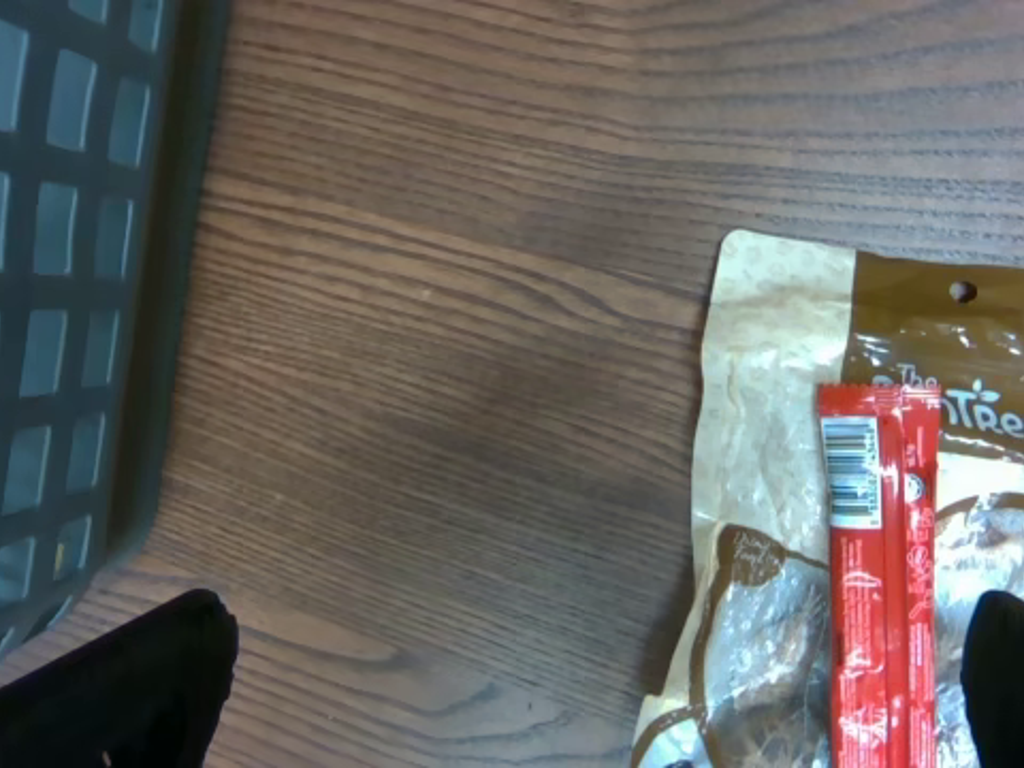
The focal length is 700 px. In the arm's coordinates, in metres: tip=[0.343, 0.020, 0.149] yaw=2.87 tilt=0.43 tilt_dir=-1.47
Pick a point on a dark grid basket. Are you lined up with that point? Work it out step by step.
Dark grid basket: pixel (56, 86)
Spot straight below the gripper: (656, 455)
Gap right in the picture ~ -0.157 m
Gap up in the picture ~ 0.109 m
Picture right, in the arm's axes = (cos(yaw), sin(yaw)) = (cos(2.87), sin(2.87)) = (-0.963, 0.268)
Picture up, in the arm's axes = (-sin(yaw), cos(yaw)) = (-0.268, -0.963)
Move = gap right * picture right + gap up * picture up = -0.157 * (-0.963, 0.268) + 0.109 * (-0.268, -0.963) = (0.122, -0.147) m
Goal = tip + move = (0.343, 0.020) + (0.122, -0.147) = (0.465, -0.127) m
Distance to move = sqrt(0.122**2 + (-0.147)**2) = 0.191 m
Lined up (within 0.02 m)? 0.191 >= 0.02, so no
